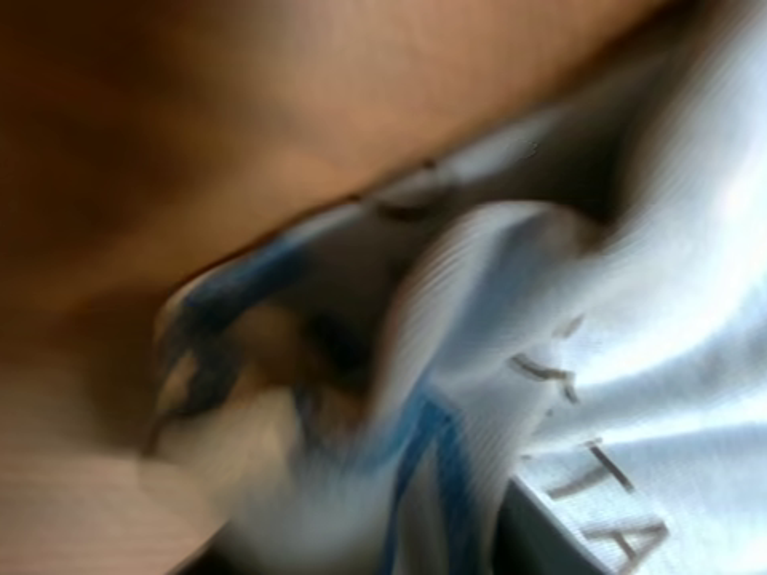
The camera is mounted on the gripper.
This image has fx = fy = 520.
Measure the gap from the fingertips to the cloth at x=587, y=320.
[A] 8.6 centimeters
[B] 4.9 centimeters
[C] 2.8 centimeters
[B] 4.9 centimeters
